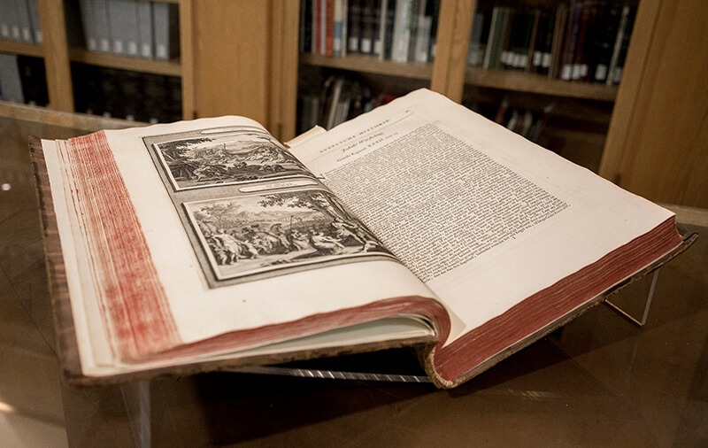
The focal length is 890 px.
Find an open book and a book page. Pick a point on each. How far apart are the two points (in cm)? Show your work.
Open book: at (329, 244), depth ≈ 74.9 cm
Book page: at (213, 236), depth ≈ 74.9 cm
Offset in the image plane ≈ 9.8 cm
Depth offset = 74.9 − 74.9 = 0.0 cm
Distance = √(offset in the image plane² + depth offset²) = √(9.8² + 0.0²) = 9.8 cm
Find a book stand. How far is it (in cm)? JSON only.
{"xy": [645, 304], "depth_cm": 88.7}
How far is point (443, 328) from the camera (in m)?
0.723
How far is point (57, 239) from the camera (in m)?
0.742
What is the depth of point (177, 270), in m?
0.709
